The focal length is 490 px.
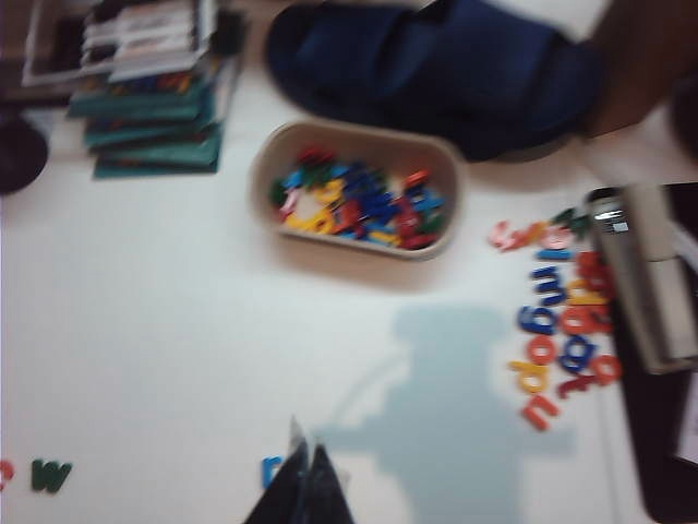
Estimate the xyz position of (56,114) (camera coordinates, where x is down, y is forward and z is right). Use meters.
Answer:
(-0.160, 0.543, -0.326)

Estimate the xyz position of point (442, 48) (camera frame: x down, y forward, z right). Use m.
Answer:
(-0.173, 0.406, 0.071)

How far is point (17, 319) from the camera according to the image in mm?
466

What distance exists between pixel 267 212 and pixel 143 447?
0.746 ft

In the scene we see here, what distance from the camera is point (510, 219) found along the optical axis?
1.551 ft

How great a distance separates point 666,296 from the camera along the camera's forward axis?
393mm

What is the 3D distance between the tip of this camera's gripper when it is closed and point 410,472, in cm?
34.1

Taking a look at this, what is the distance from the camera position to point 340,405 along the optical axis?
0.425 meters

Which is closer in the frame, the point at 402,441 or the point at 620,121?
the point at 402,441

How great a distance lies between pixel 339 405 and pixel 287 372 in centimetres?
5.4

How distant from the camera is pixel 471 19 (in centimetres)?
40.6

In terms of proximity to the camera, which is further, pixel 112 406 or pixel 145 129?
pixel 145 129

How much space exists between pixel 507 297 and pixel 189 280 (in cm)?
29.6

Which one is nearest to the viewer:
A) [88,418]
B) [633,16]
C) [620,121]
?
[633,16]

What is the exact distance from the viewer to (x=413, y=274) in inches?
18.10

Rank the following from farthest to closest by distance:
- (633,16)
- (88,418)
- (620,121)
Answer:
1. (620,121)
2. (88,418)
3. (633,16)

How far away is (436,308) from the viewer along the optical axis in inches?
17.65

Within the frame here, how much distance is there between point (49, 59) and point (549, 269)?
0.502m

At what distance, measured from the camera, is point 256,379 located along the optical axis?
43.6 cm

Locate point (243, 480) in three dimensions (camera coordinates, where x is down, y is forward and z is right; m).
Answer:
(0.180, 0.409, -0.091)

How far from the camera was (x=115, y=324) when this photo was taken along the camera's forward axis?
18.09 inches

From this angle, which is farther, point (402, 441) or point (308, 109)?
point (308, 109)

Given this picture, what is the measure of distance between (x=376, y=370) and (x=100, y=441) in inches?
9.56

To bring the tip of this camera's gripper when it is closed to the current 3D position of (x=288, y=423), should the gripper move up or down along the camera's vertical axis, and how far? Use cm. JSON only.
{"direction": "down", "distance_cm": 10.1}

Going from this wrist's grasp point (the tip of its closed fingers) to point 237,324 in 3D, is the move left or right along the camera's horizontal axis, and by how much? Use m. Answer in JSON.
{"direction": "left", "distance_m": 0.099}

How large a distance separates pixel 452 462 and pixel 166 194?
36.7cm

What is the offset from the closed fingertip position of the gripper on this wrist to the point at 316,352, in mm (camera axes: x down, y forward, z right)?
(44, 345, -25)
